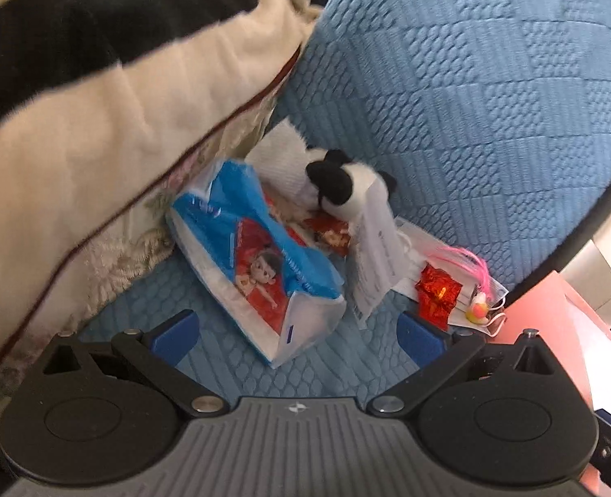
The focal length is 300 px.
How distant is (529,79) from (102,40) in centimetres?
32.9

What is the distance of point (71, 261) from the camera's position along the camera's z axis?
118 millimetres

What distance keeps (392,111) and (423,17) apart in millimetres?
101

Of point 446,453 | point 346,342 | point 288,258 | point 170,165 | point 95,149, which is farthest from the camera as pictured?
point 346,342

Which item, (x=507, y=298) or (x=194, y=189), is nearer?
(x=194, y=189)

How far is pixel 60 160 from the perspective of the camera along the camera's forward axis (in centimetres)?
9.0

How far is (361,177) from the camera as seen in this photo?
0.782 ft

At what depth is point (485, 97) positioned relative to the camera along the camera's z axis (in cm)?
22.1

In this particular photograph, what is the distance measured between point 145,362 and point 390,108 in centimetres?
28.2

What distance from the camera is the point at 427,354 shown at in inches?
4.20

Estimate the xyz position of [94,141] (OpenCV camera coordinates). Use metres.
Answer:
(-0.094, -0.047, 0.105)

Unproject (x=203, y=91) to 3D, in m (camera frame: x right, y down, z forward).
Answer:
(-0.064, -0.098, 0.166)

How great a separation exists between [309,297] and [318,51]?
0.219 m

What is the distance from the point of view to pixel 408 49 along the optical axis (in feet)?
0.725

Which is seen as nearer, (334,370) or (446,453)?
(446,453)

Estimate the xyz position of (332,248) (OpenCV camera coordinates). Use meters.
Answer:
(0.025, 0.000, 0.286)

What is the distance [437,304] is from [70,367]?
0.325 m

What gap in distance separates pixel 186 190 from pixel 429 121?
0.740 ft

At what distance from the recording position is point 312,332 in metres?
0.211

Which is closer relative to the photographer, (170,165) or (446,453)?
(446,453)

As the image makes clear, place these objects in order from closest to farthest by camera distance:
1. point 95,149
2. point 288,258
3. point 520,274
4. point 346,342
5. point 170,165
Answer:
point 95,149, point 170,165, point 288,258, point 346,342, point 520,274

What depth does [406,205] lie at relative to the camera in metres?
0.318

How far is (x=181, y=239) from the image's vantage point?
0.211 meters
